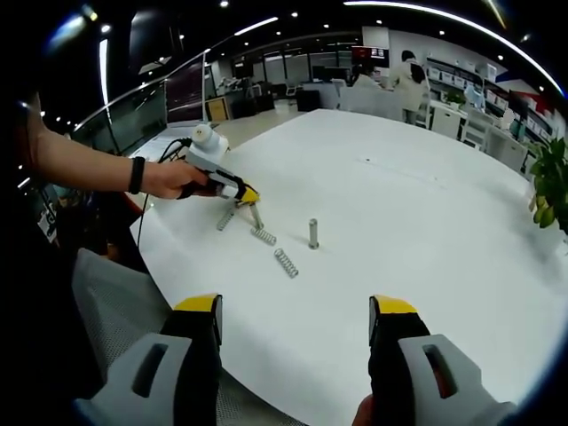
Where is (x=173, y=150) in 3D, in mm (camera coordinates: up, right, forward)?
(185, -328, 425)

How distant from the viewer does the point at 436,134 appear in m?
0.698

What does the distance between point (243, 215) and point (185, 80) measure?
529mm

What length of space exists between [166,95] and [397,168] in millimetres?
922

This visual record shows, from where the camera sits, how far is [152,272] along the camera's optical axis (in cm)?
30.0

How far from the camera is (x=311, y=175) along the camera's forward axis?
1.560 feet

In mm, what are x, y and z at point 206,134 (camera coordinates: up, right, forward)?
(136, -140, 267)

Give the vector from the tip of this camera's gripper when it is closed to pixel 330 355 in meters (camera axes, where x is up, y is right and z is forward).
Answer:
(-0.110, 0.045, 0.057)

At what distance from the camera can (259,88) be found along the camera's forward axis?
436.5 cm

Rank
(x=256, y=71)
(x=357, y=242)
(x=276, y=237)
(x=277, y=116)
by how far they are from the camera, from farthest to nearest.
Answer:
1. (x=256, y=71)
2. (x=277, y=116)
3. (x=276, y=237)
4. (x=357, y=242)

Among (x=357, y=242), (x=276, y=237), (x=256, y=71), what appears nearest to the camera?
(x=357, y=242)

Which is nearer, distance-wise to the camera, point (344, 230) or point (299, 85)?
point (344, 230)

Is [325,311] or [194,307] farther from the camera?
[325,311]

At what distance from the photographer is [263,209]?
1.304ft

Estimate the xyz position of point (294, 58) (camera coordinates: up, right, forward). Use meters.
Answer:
(4.604, 0.082, 4.006)

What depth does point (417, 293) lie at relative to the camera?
21.9 centimetres

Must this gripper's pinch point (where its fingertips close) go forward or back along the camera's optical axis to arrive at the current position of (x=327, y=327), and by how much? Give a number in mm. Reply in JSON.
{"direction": "forward", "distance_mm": 87}

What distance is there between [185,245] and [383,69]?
11.746 ft

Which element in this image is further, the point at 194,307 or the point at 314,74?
the point at 314,74

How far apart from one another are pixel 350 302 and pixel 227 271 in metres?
0.200

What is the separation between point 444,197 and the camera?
14.10 inches

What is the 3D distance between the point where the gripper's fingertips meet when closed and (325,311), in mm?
130

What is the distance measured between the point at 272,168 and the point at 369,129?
517mm

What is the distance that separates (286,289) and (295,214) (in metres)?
0.161

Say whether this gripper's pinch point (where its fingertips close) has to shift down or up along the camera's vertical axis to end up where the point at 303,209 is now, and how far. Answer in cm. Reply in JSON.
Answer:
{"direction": "up", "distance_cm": 7.6}

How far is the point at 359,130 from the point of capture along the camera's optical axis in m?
0.716

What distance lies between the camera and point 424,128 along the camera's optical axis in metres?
1.948
